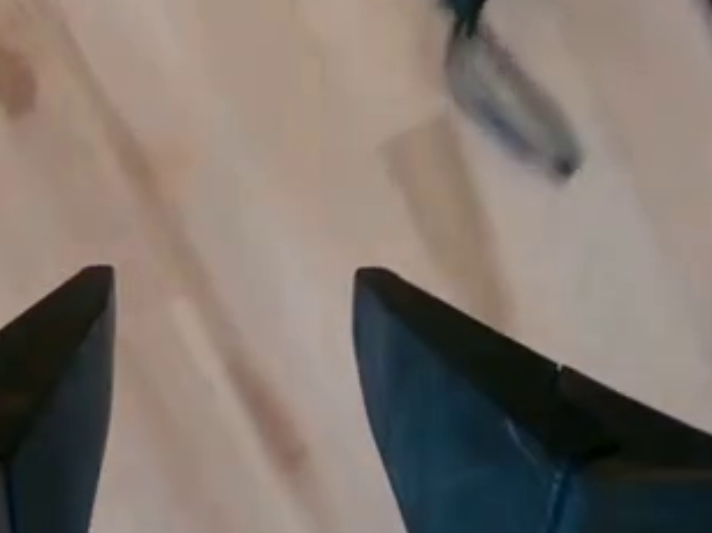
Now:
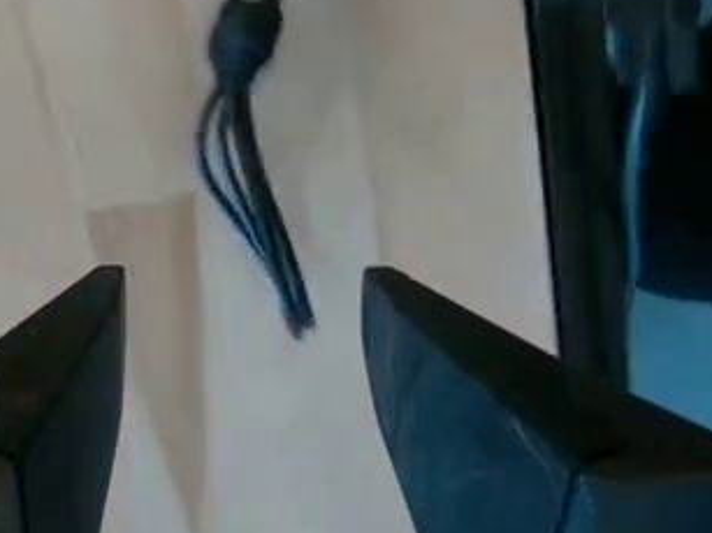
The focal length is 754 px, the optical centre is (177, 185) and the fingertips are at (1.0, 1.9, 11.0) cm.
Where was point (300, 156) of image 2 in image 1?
[523, 61]
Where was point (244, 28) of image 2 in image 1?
out of view
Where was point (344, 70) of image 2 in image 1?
out of view
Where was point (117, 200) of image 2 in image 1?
[394, 131]
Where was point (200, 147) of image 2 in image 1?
[448, 73]
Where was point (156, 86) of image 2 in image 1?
[400, 49]
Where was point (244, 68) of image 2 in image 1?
[475, 2]
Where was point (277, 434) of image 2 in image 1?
[564, 269]
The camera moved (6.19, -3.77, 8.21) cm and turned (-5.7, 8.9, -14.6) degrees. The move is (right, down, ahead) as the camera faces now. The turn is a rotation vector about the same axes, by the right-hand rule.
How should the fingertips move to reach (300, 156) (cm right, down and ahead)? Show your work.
Match in image 1: (523, 61)
Lens distortion: small
With the camera's turn undone = (523, 61) rotated by (5.7, -8.9, 14.6) degrees = (423, 67)
Shift in x = 423 - 300 = 123 px
Pixels from centre = 423 - 177 = 246 px
Depth = (focal length * move right - pixels from centre * move ahead) / shift = (754 * 6.19 - 246 * 8.21) / 123 = (4667.26 - 2019.66) / 123 = 2647.6 / 123 = 21.5 cm
Right of the camera = (x - centre x) * depth / focal length = (300 - 177) * 21.5 / 754 = 3.5 cm
Down from the camera = (y - centre y) * depth / focal length = (156 - 185) * 21.5 / 754 = -0.8 cm
Offset = (right, down, depth) - fingertips = (3.5, -0.8, 21.5) - (1.0, 1.9, 11.0) = (2.5, -2.7, 10.5) cm
Would closing now pinch that exact spot? no
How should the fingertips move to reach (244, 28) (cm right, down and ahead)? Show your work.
Match in image 1: out of view, so can't triangulate
Depth by eye ~ 18.4 cm
Right of the camera = (x - centre x) * depth / focal length = (244 - 177) * 18.4 / 754 = 1.6 cm
Down from the camera = (y - centre y) * depth / focal length = (28 - 185) * 18.4 / 754 = -3.8 cm
Offset = (right, down, depth) - fingertips = (1.6, -3.8, 18.4) - (1.0, 1.9, 11.0) = (0.6, -5.7, 7.4) cm
Would closing now pinch that exact spot? no
